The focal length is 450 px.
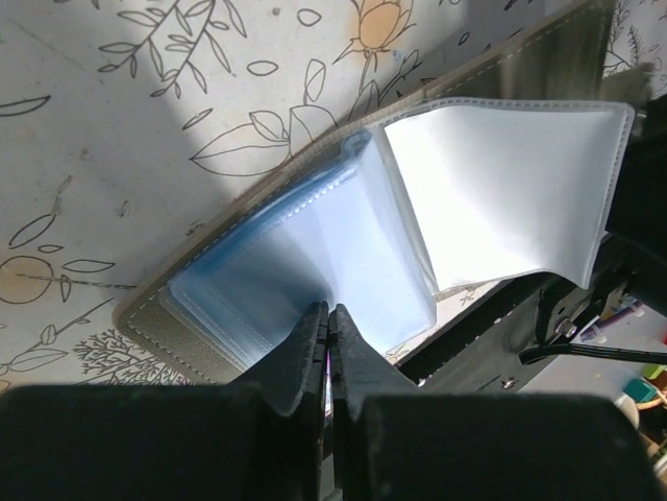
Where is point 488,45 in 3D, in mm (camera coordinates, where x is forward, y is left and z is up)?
(138, -48, 63)

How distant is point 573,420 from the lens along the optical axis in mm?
32

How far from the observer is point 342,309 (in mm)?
135

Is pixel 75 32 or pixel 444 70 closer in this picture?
pixel 75 32

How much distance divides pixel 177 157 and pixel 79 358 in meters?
0.06

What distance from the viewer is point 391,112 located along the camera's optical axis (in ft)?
0.41

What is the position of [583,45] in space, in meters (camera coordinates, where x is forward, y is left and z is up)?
(0.133, -0.074, 0.061)

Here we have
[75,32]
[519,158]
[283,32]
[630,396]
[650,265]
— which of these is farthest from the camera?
[630,396]

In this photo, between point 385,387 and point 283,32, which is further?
point 283,32

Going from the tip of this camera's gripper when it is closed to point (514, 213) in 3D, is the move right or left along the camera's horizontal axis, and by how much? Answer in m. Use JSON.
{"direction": "right", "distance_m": 0.057}

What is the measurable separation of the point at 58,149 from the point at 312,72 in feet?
0.19

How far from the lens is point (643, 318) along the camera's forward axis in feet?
1.53

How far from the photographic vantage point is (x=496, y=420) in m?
0.03

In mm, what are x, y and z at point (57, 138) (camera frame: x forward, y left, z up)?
(87, 54, 22)

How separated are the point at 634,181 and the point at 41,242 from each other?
15.9 centimetres

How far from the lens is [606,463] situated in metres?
0.03

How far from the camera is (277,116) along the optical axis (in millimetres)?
111

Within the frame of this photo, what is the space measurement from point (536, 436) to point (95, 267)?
103 mm

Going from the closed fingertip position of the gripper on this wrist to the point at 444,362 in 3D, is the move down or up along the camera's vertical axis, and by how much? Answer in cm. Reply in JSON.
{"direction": "down", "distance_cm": 4.1}

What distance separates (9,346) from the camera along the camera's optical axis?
10.4 cm

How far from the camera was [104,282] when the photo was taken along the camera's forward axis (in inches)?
4.28

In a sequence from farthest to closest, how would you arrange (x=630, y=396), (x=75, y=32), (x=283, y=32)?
(x=630, y=396), (x=283, y=32), (x=75, y=32)

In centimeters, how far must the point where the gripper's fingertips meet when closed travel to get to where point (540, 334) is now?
20.1

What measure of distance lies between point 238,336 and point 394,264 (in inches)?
2.14

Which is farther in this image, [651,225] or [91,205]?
[651,225]

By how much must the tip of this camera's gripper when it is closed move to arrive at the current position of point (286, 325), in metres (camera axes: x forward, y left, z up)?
(-0.011, 0.012, -0.003)

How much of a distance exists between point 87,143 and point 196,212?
0.03 m
